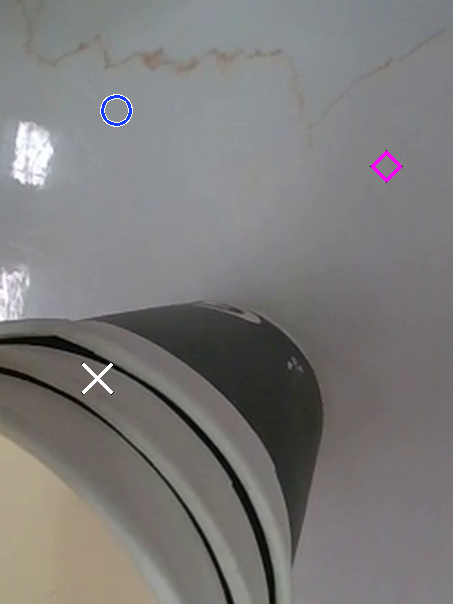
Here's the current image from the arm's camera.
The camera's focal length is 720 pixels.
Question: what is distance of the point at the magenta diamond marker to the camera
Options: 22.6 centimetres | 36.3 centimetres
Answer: 22.6 centimetres

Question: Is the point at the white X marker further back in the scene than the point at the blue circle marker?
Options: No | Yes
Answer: No

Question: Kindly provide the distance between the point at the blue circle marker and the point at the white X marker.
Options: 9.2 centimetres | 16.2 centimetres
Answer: 16.2 centimetres

